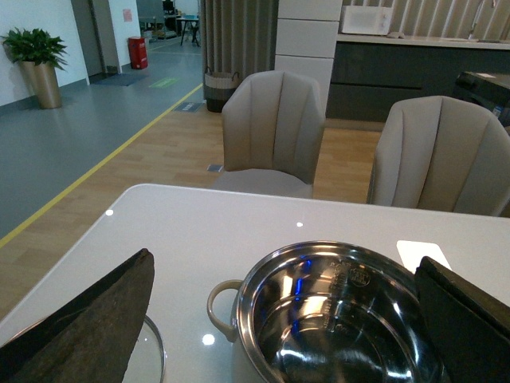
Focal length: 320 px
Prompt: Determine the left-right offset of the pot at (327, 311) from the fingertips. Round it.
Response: right by 9 centimeters

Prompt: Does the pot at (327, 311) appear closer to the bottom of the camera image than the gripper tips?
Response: yes

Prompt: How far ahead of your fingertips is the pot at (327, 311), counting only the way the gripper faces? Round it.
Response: roughly 23 centimeters

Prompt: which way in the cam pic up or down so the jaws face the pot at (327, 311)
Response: down

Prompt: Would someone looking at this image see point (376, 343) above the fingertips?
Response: no

